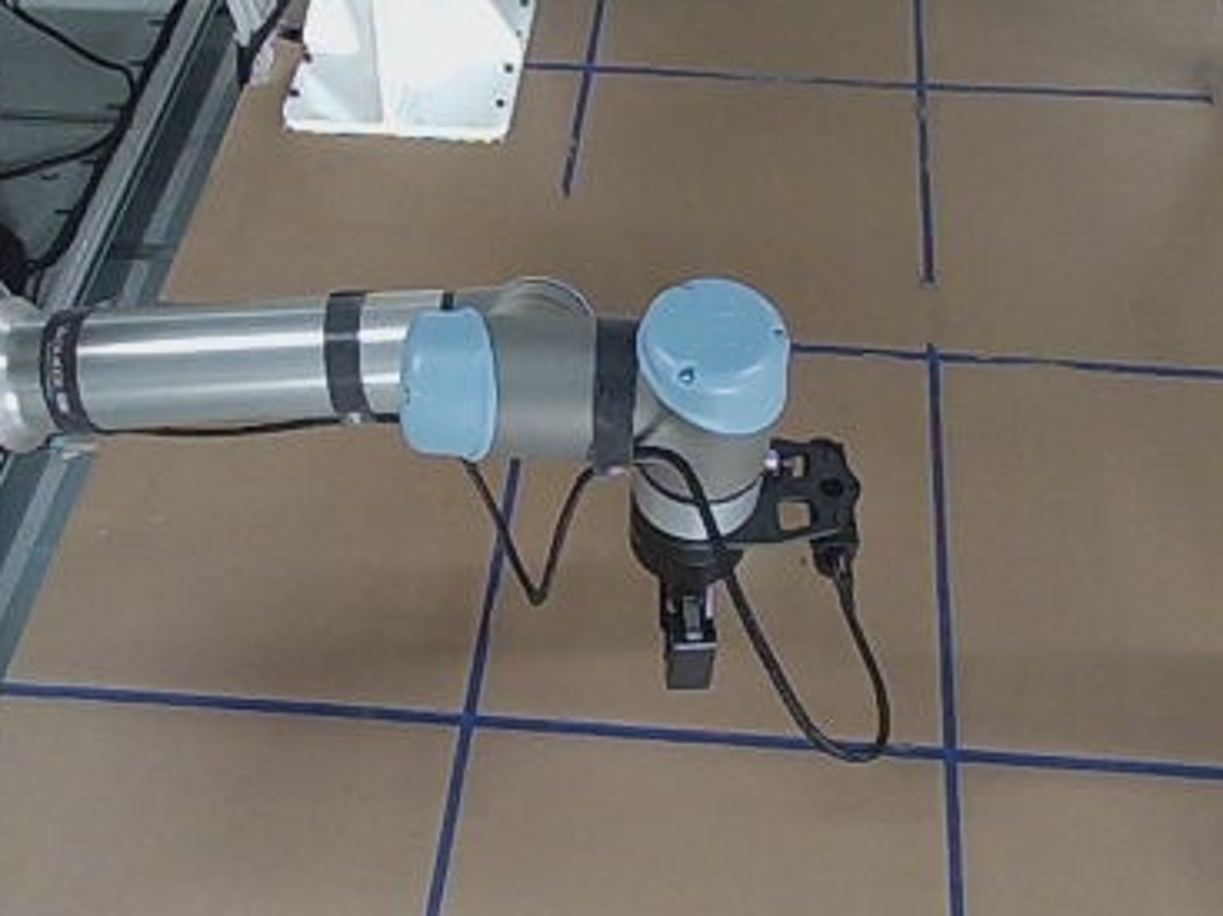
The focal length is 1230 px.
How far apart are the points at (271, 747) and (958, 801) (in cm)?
56.0
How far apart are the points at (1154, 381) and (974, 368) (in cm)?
17.8
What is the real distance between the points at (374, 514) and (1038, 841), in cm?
63.7
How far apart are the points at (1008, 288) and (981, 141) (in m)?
0.22
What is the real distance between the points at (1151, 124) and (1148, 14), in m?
0.20
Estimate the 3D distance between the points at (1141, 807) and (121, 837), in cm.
80.9
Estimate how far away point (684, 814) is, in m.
0.98
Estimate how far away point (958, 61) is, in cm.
150.0
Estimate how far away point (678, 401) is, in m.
0.60
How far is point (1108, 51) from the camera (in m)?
1.51
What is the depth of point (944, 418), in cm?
119.8
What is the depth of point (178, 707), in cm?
103.2
